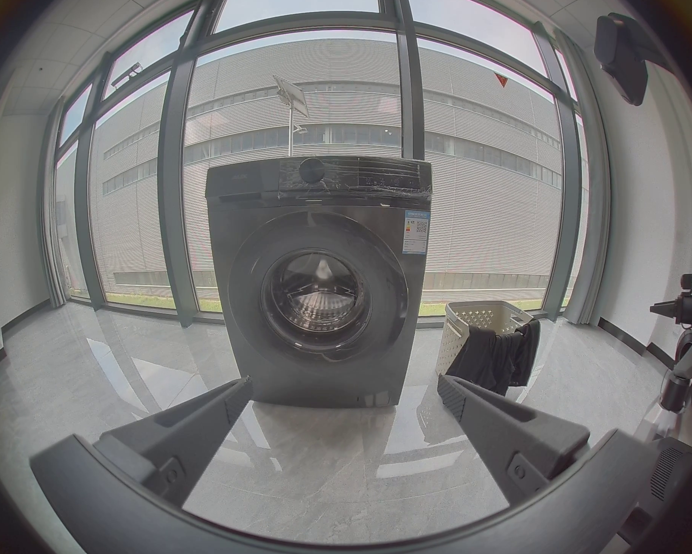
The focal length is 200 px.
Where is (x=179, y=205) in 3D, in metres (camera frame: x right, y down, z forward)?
(-1.082, -0.475, 0.998)

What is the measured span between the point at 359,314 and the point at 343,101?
1151 mm

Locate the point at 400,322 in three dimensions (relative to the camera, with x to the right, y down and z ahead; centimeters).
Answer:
(14.2, 11.6, 49.2)

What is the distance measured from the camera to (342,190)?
0.43 m

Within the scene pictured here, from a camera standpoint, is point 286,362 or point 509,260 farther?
point 509,260

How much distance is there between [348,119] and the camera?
0.92 m

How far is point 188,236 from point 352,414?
1.42 meters

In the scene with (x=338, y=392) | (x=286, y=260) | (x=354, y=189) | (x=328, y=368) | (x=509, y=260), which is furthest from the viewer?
(x=509, y=260)

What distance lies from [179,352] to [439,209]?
5.724 ft

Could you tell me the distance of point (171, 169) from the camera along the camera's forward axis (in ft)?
2.85

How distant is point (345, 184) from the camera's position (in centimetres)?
42.6

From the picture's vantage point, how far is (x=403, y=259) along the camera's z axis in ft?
1.61

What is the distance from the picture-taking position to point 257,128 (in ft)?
3.00

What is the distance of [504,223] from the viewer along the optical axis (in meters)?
1.11

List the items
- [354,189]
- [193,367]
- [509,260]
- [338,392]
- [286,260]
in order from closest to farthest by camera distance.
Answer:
[354,189]
[286,260]
[338,392]
[193,367]
[509,260]

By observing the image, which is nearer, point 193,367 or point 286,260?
point 286,260

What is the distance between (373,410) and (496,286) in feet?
4.15

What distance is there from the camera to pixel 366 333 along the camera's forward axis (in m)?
0.52

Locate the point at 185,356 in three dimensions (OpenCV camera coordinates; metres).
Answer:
(-0.883, 0.439, 0.846)

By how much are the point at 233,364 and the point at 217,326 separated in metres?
0.46

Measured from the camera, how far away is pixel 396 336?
0.50m

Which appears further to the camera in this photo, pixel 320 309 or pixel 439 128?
pixel 439 128

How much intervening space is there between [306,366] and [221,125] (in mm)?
1403
